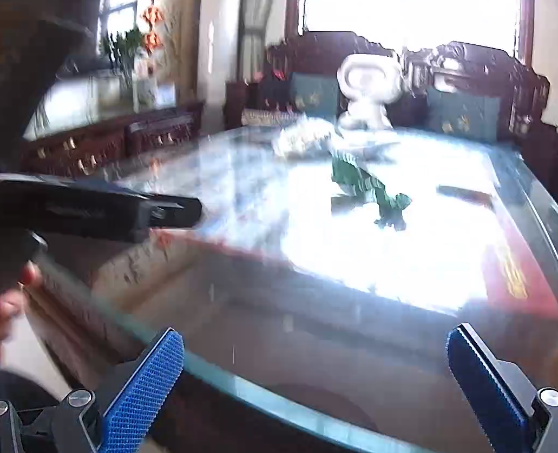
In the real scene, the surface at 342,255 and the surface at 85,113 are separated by 229 cm, point to point.
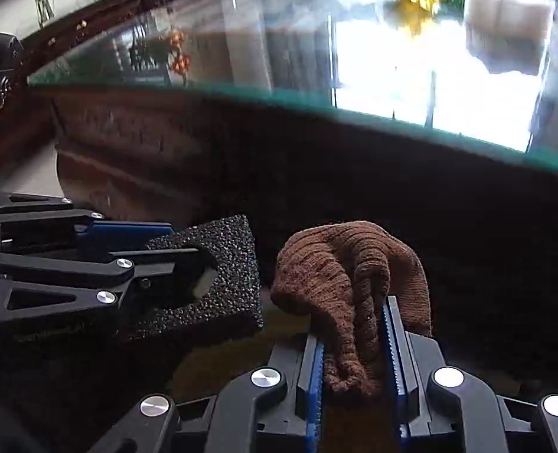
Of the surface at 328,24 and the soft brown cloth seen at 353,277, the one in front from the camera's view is the soft brown cloth seen at 353,277.
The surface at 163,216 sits 48 cm from the camera.
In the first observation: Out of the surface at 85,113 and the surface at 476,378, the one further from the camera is the surface at 85,113.
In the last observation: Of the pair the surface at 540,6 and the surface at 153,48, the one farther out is the surface at 153,48.
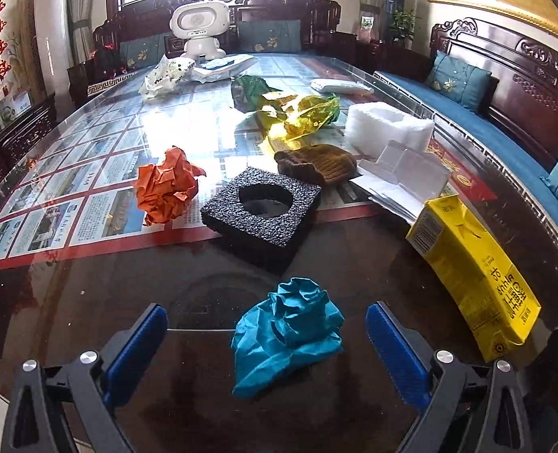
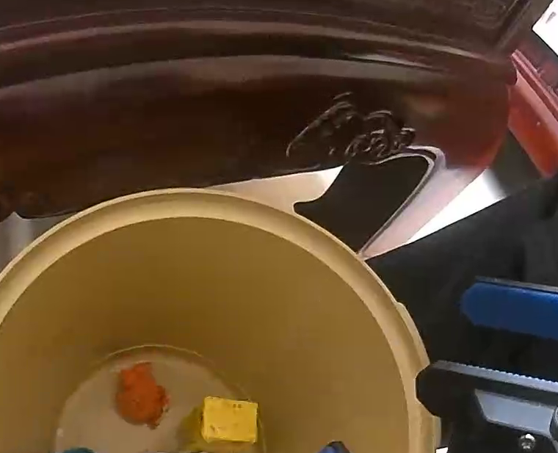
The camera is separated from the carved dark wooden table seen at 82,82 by 21 cm.
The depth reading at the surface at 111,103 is 22 cm.
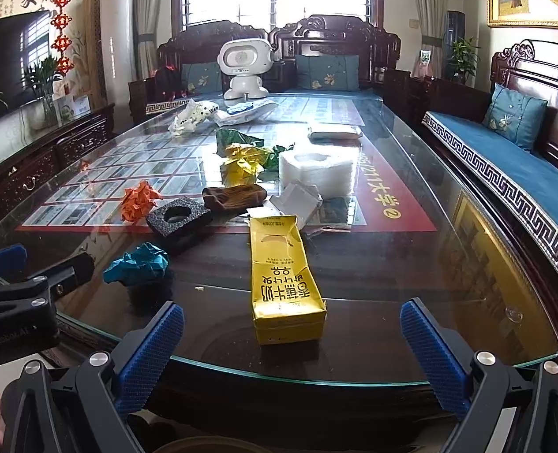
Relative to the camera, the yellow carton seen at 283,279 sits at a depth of 20 cm.
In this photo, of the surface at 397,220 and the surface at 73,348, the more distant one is the surface at 397,220.
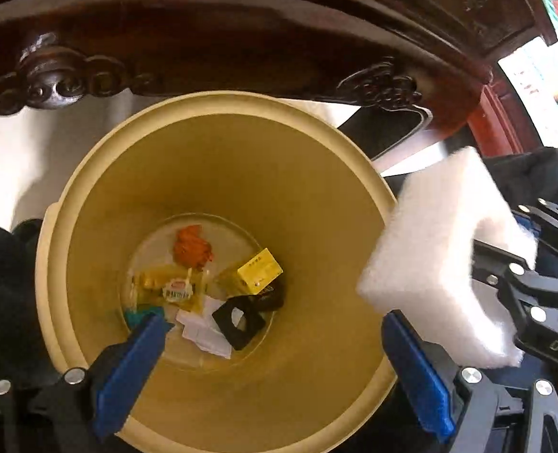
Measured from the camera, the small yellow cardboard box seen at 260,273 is 36 cm away.
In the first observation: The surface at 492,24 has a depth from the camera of 173 cm.
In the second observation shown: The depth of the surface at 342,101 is 23 cm.
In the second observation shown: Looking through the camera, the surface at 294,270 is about 12 cm away.
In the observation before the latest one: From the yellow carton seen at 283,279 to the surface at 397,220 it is 20 cm.
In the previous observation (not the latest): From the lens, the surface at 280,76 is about 170 cm away.
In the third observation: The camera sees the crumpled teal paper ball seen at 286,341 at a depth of 9 cm.
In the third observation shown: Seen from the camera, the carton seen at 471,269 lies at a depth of 12 cm.
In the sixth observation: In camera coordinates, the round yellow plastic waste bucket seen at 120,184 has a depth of 20 cm.
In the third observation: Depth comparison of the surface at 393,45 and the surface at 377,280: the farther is the surface at 393,45.
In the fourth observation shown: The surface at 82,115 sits 22 cm from the camera.
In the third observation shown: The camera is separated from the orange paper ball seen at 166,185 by 16 cm.
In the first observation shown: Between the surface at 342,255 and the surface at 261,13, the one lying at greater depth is the surface at 261,13.
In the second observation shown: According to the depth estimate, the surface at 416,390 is 7 cm from the camera.
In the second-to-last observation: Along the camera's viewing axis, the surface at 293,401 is 17 cm out.
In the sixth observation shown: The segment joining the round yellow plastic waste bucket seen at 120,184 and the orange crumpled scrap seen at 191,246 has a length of 22 cm.
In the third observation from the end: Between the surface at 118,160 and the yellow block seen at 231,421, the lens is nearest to the surface at 118,160.
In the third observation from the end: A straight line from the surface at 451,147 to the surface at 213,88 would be 26 cm long.
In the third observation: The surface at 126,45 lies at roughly 136 cm from the camera.
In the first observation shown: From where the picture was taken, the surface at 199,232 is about 41 cm away.
